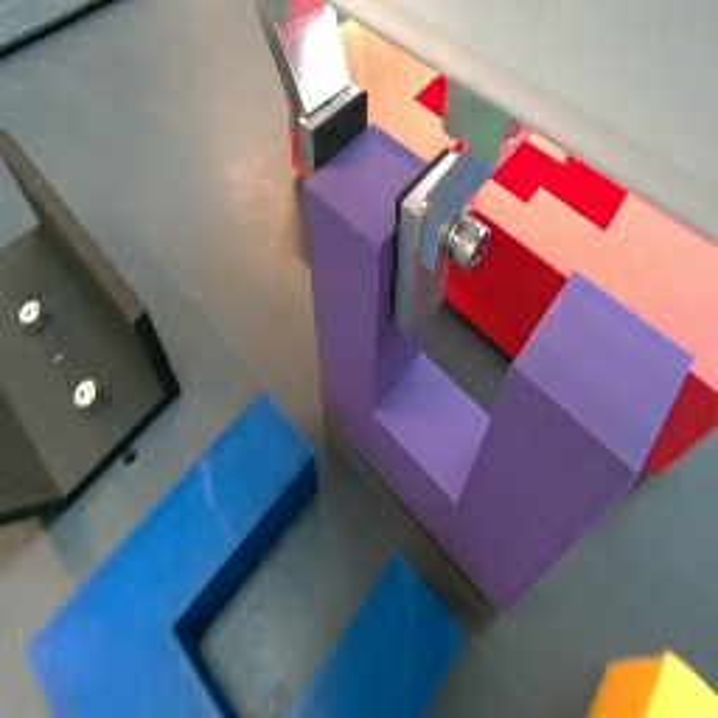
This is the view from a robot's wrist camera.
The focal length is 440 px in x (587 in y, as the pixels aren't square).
If I drew a straight line from the surface at (26,520) to the surface at (138,335), how long would it be? A rough figure will do.
=> about 8 cm
If I drew a straight line from the surface at (54,682) to the surface at (183,180), how long would it be? A rough figure will do.
=> about 21 cm
If I drew a straight line from the surface at (155,559) to the surface at (427,267), how long would it be? A rough figure will do.
=> about 12 cm
Give the depth of the surface at (23,441) relative to the camera. A rough figure will do.
=> about 19 cm
What is the depth value of the surface at (155,559)? A rough figure will do.
=> about 15 cm
